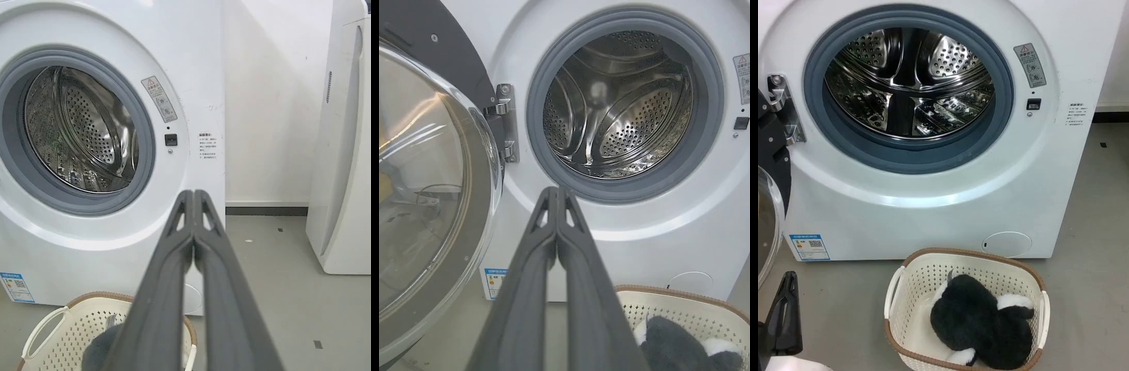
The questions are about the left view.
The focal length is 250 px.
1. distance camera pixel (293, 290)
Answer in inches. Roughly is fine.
28 inches
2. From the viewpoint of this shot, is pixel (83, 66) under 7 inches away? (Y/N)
N
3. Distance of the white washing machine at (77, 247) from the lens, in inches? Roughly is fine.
23 inches
